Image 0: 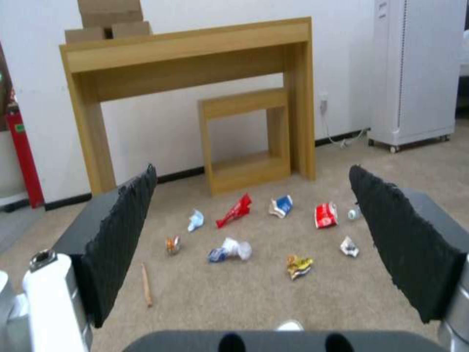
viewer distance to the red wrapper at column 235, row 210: 1.3 metres
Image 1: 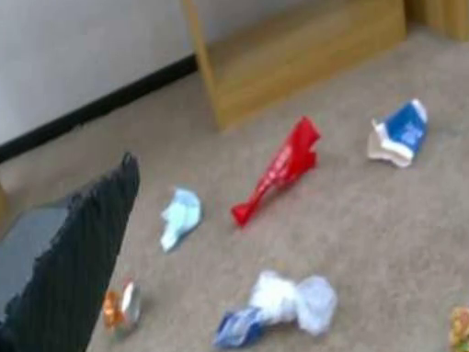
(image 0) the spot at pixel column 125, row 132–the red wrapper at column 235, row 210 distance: 1.1 metres
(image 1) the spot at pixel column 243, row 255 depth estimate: 0.8 metres
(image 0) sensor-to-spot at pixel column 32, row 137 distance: 1.7 metres
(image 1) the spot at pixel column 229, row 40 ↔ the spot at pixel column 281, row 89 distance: 0.3 metres
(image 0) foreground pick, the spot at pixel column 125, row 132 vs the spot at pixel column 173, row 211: the spot at pixel column 173, row 211
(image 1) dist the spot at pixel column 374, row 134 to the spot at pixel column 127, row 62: 1.0 metres
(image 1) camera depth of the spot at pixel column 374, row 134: 0.8 metres
